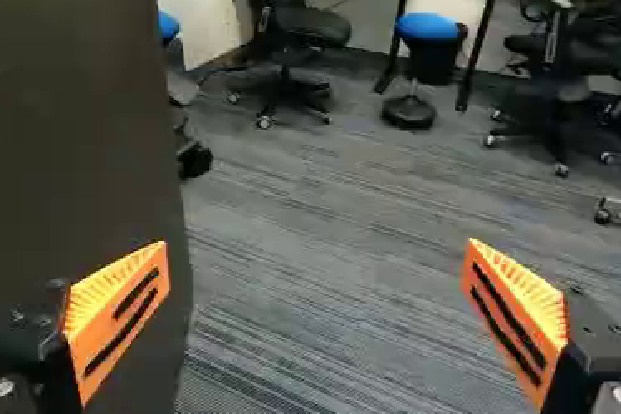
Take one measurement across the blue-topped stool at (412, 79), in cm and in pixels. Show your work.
True size ~ 62.8 cm
Edge pixels: (395, 125), (437, 13)
Apparent size = sqrt((437 - 395)**2 + (125 - 13)**2) = 120 px
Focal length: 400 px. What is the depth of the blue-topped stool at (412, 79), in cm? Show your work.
Depth = focal length * true size / apparent size = 400 * 62.8 / 120 = 209.3 cm
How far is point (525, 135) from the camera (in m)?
2.262
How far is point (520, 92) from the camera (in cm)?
273.0
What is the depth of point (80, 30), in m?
0.474
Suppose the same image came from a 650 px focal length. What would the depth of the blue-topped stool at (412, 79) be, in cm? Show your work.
Depth = focal length * true size / apparent size = 650 * 62.8 / 120 = 340.2 cm
